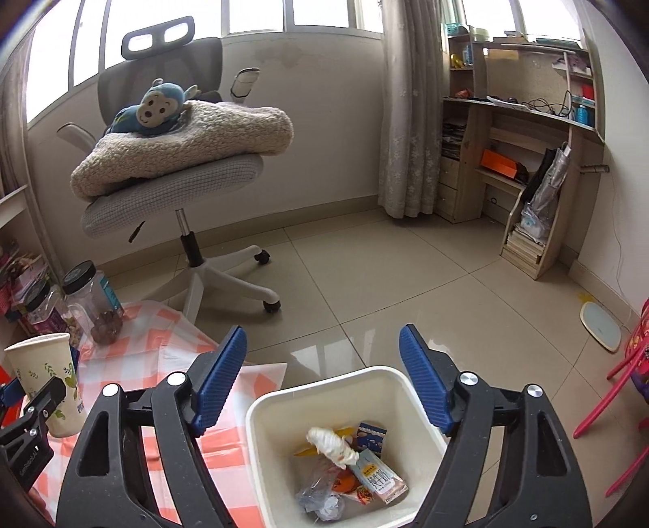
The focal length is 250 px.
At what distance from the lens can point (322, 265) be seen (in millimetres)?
1030

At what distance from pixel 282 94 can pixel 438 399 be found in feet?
4.288

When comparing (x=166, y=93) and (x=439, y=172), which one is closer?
(x=166, y=93)

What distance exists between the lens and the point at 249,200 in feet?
4.043

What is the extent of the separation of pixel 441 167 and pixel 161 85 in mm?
1345

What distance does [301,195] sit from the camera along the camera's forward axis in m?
1.322

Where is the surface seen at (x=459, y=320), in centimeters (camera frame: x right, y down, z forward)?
(44.7, 18.2, 72.8)

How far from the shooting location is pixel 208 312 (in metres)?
0.824

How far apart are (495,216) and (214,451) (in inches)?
69.51

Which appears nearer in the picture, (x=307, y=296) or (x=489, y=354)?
(x=489, y=354)

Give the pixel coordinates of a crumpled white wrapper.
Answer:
[333,443]

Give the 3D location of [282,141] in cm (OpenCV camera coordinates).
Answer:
(-10.0, -29.3, 53.4)

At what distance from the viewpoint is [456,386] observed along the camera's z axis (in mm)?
70

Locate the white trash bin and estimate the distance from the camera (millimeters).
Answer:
[260,414], 289 millimeters

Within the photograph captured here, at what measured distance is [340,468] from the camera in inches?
13.10

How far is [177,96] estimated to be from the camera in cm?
39.5

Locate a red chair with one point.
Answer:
(625, 374)

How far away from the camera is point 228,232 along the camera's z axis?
1.260 metres

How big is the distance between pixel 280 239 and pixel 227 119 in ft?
2.727

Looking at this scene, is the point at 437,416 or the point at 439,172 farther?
the point at 439,172
